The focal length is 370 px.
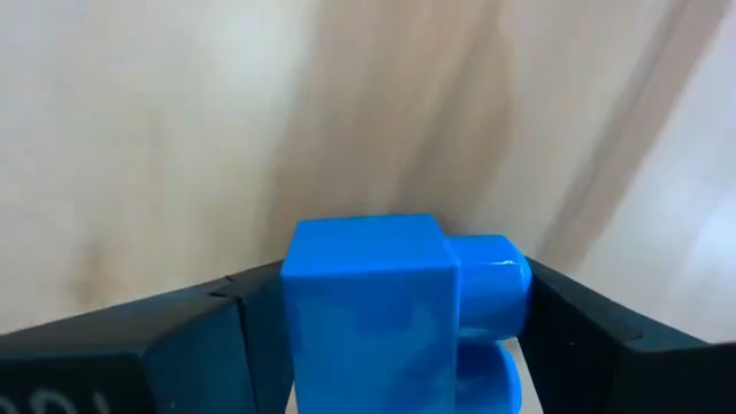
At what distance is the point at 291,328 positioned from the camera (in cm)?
7.1

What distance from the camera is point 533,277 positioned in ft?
0.29

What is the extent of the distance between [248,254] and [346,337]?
5.4cm

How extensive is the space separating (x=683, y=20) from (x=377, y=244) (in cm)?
10.1

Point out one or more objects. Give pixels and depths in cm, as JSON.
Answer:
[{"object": "blue block", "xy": [380, 305], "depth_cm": 7.2}]

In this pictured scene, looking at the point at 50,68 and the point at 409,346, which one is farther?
the point at 50,68

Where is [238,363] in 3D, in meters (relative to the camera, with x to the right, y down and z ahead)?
(-0.018, 0.021, 0.051)

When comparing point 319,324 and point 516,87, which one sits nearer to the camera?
point 319,324

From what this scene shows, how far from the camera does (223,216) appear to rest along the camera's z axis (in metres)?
0.11

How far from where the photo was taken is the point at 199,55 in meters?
0.10

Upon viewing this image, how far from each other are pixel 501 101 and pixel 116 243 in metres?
0.12

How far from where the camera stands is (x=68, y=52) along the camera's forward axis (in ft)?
0.32

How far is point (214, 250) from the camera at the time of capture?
0.376ft

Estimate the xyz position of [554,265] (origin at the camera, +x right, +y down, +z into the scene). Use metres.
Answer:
(0.058, 0.017, 0.117)

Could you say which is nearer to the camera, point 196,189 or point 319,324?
point 319,324

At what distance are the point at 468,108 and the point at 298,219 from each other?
0.192ft

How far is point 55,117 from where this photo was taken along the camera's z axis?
0.10 meters

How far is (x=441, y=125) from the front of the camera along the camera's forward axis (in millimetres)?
105
